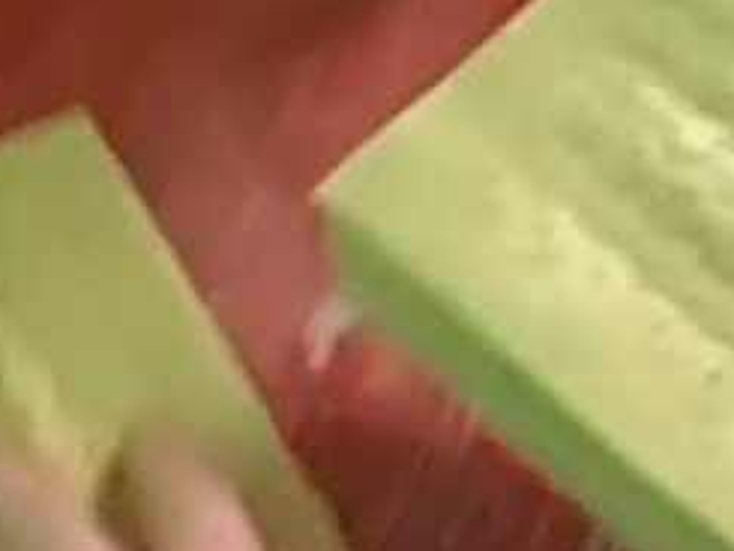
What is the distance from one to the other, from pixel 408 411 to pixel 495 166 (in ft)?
0.262

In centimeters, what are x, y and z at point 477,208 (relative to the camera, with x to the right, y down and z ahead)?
(2.6, -1.6, 47.4)

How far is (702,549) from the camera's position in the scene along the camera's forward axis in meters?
0.442

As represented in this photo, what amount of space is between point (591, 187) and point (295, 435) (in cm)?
9.7

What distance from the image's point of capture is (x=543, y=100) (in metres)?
0.491

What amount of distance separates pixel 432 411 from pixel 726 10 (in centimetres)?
12.5

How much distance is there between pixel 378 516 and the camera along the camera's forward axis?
49.8 centimetres

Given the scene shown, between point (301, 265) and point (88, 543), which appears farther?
point (301, 265)

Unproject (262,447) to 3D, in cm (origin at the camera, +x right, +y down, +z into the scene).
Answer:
(-2.5, 4.2, 50.3)

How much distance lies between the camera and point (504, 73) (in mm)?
492

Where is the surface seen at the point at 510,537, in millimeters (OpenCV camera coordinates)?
(35, 63, 496)

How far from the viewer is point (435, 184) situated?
47.4 centimetres

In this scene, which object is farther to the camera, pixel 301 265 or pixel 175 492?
pixel 301 265

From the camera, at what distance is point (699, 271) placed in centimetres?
47.2

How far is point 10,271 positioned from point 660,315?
0.168 meters

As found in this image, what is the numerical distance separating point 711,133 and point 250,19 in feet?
0.522

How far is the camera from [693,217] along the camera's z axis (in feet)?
1.569

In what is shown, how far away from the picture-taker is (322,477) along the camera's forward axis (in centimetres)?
50.2

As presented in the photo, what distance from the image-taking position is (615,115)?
49.1 centimetres

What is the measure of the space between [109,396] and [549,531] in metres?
0.113
